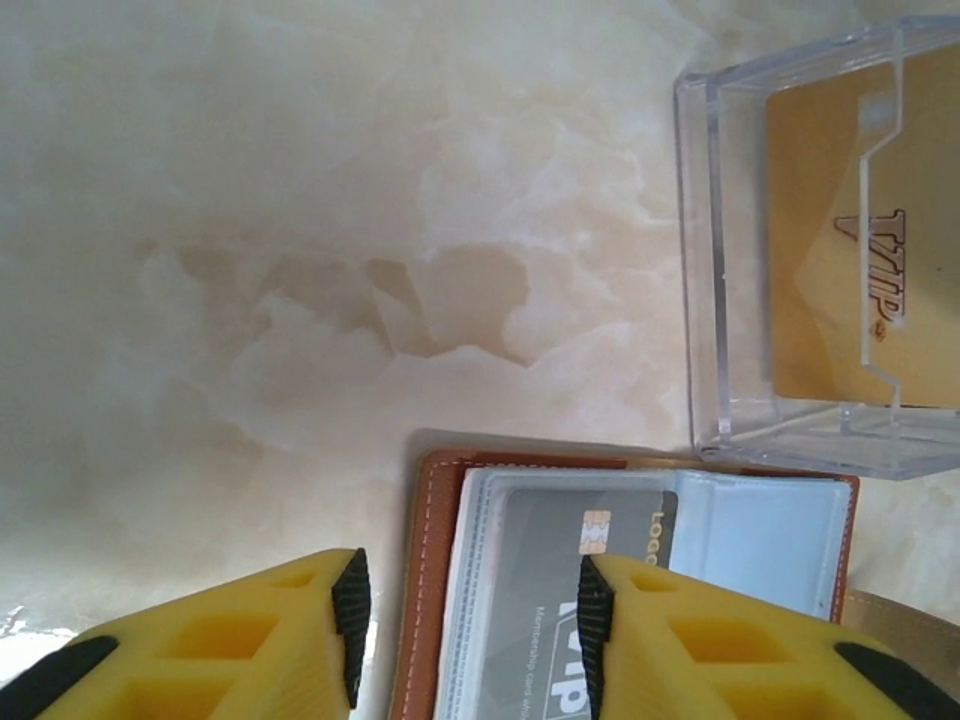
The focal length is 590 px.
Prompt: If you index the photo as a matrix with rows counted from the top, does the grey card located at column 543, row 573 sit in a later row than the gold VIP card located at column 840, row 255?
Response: Yes

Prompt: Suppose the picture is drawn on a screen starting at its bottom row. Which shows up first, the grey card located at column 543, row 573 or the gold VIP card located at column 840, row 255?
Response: The grey card

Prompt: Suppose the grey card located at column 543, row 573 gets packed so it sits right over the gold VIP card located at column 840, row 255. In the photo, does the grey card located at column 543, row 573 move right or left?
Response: Right

